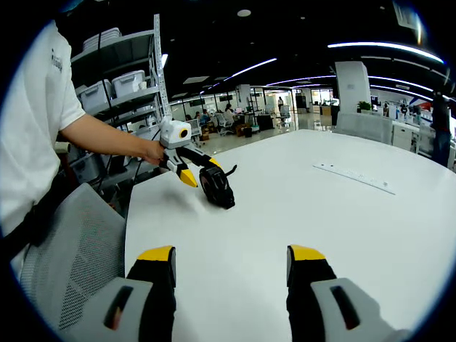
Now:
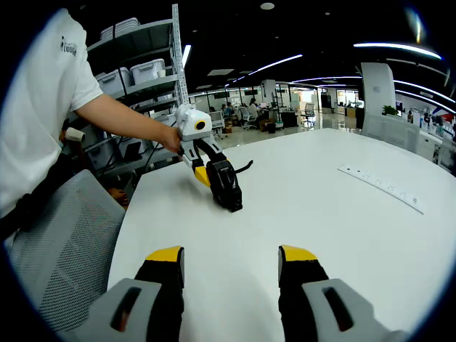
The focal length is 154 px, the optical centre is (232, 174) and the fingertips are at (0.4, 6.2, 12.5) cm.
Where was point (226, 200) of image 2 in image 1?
[220, 199]
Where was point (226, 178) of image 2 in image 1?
[220, 181]
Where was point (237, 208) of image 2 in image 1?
[231, 205]
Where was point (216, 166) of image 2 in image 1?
[210, 172]
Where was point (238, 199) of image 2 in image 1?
[231, 198]
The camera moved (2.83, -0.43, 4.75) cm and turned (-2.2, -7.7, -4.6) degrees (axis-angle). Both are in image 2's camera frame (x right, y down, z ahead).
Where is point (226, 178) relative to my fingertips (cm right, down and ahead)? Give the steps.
In image 1: (220, 181)
Lens distortion: small
Corrected for the turn = (220, 181) rotated by (2.2, 7.7, 4.6) degrees = (240, 175)
Parallax in x = 240 - 226 = 14 px
Pixels from centre = 240 - 232 = 8 px
Depth = (focal length × move right - pixels from centre × move ahead) / parallax = (154 × 2.83 - 8 × 4.75) / 14 = (435.82 - 38) / 14 = 397.82 / 14 = 28.4 cm
Right of the camera ≈ -1.0 cm
Down from the camera ≈ 0.6 cm
From the fingertips = (right, down, depth) - fingertips = (-1.0, 0.6, 28.4) - (0.4, 6.2, 12.5) = (-1.4, -5.6, 15.9) cm
Between the fingers? no
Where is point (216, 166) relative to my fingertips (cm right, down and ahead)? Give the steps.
In image 1: (210, 172)
Lens distortion: small
Corrected for the turn = (210, 172) rotated by (2.2, 7.7, 4.6) degrees = (231, 165)
Parallax in x = 231 - 216 = 15 px
Pixels from centre = 231 - 232 = -1 px
Depth = (focal length × move right - pixels from centre × move ahead) / parallax = (154 × 2.83 - (-1) × 4.75) / 15 = (435.82 - (-4.75)) / 15 = 440.57 / 15 = 29.4 cm
Right of the camera = (x - centre x) × depth / focal length = (216 - 232) × 29.4 / 154 = -3.1 cm
Down from the camera = (y - centre y) × depth / focal length = (166 - 174) × 29.4 / 154 = -1.5 cm
From the fingertips = (right, down, depth) - fingertips = (-3.1, -1.5, 29.4) - (0.4, 6.2, 12.5) = (-3.5, -7.7, 16.9) cm
Between the fingers? no
